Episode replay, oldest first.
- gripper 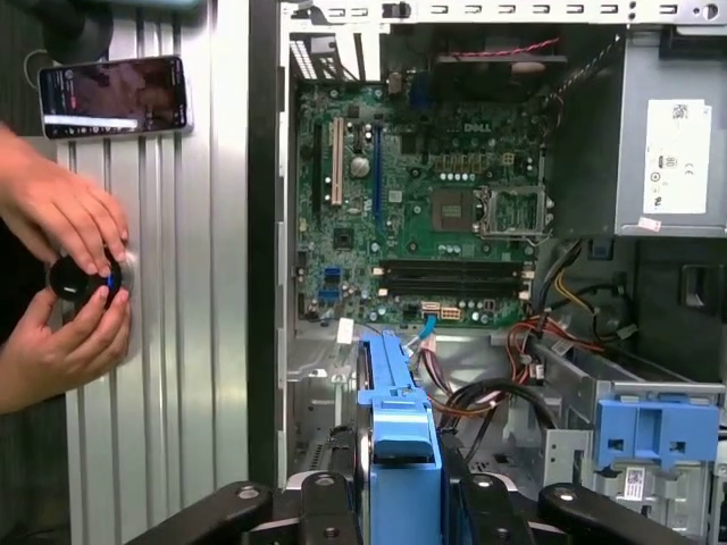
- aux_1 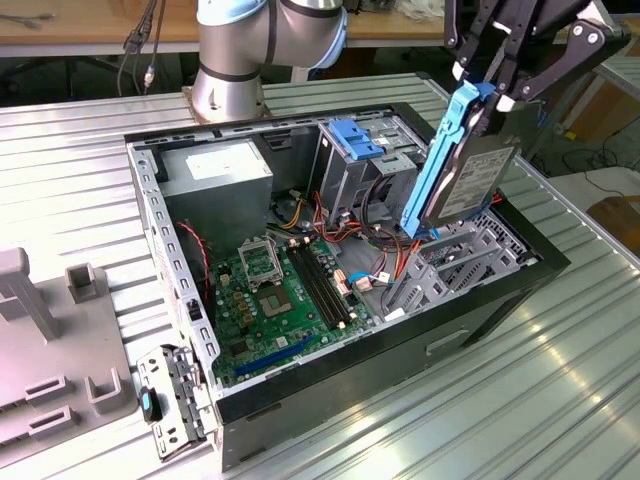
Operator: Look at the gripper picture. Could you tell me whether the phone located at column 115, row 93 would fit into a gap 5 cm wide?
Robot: No
